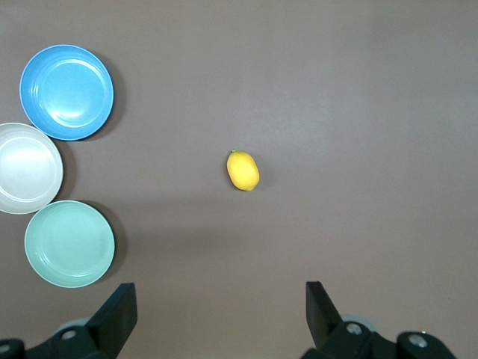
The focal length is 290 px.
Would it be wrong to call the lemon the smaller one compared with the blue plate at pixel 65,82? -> no
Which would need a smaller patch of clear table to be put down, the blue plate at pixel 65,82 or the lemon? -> the lemon
